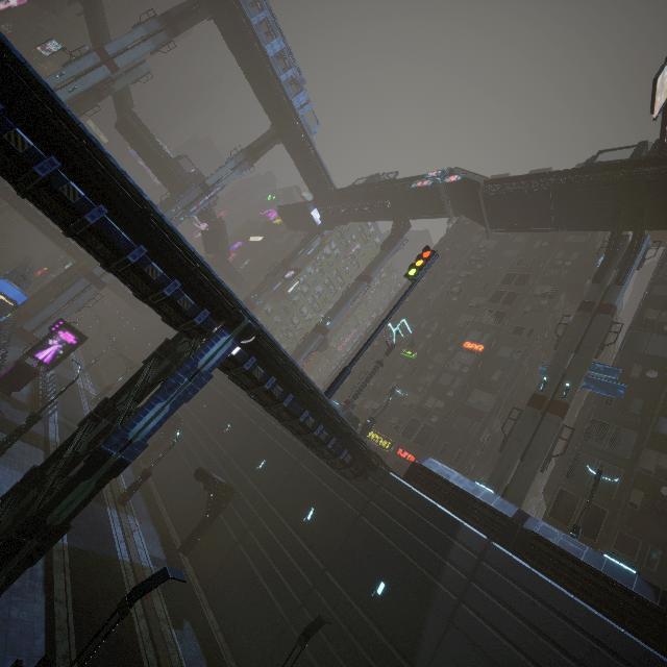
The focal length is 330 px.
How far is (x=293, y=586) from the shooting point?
1766 centimetres

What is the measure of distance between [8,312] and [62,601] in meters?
29.8

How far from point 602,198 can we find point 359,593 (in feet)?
105

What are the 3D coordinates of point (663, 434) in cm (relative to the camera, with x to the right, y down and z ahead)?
(2321, 708, 2347)

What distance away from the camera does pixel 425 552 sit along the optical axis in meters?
15.8

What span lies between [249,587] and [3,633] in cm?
1124

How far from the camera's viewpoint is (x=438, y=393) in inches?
1287

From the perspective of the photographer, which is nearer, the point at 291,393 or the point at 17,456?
the point at 291,393

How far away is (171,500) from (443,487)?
2132 cm

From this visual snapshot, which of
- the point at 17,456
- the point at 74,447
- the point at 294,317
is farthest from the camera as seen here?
the point at 294,317

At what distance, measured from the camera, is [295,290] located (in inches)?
2709

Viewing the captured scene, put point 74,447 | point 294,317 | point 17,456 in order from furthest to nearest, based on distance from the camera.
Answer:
point 294,317
point 17,456
point 74,447

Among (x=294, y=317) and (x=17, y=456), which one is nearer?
(x=17, y=456)

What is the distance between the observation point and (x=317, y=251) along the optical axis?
71688 millimetres

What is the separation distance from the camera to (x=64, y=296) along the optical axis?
37.8 meters

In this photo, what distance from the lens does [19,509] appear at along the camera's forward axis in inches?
447

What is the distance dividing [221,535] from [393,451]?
1701cm

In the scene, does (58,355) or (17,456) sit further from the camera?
(58,355)

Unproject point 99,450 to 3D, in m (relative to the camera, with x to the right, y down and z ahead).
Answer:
(-7.15, 3.58, 10.20)

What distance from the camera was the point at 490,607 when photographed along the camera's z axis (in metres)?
13.5

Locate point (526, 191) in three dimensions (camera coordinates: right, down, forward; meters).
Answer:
(16.88, -12.42, 29.12)

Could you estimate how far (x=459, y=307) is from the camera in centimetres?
4006

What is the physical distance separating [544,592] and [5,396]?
33.1m
